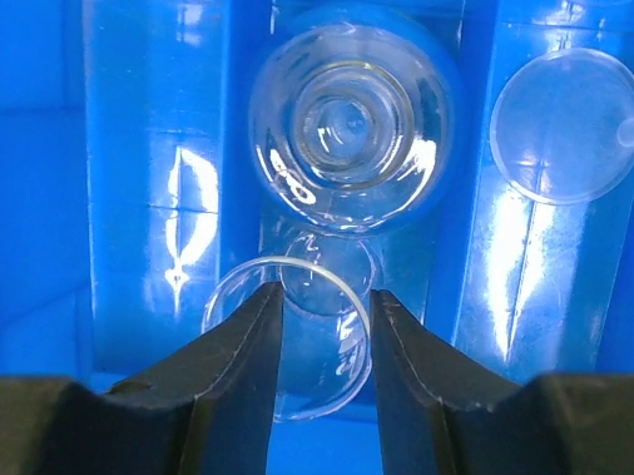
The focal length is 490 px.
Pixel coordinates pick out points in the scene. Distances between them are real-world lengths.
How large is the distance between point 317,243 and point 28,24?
0.137 metres

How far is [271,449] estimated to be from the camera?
0.202 meters

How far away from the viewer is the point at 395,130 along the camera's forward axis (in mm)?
151

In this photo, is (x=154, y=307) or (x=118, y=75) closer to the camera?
(x=118, y=75)

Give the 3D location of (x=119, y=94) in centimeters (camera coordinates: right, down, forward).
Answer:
(-8.7, -6.3, 21.9)

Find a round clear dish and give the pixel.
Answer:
(566, 124)

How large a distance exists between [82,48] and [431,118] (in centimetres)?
15.5

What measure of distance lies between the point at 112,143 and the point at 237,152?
0.083 m

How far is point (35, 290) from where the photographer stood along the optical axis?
0.199 m

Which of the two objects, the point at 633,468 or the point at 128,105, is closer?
the point at 633,468

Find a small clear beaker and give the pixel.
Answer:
[293, 354]

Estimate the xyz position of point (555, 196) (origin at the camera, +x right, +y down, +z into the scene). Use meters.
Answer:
(0.103, -0.018, 0.208)

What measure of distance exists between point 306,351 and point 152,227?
9.3 cm

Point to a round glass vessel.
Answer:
(351,128)

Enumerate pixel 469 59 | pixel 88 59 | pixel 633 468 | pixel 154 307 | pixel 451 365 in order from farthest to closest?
pixel 154 307 → pixel 88 59 → pixel 469 59 → pixel 451 365 → pixel 633 468

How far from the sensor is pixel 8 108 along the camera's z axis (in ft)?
0.574

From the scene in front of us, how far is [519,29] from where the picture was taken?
193 mm

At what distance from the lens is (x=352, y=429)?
8.74 inches

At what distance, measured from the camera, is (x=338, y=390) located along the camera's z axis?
0.771ft

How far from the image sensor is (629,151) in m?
0.201
